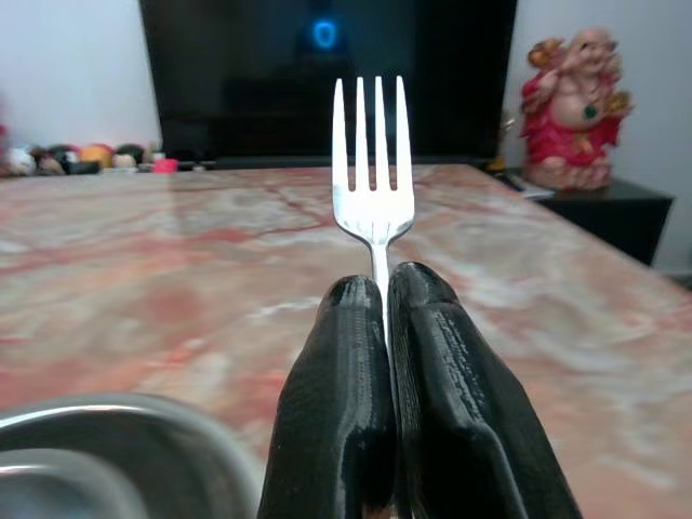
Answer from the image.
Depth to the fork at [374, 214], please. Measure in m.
Maybe 0.128 m.

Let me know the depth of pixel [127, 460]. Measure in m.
0.171 m or so.

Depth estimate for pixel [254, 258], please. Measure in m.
Estimated at 0.451 m.

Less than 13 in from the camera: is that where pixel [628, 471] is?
yes

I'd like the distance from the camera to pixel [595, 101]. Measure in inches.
It's 50.4 in away.

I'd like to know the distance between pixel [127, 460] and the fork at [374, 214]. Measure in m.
Roughly 0.139 m.

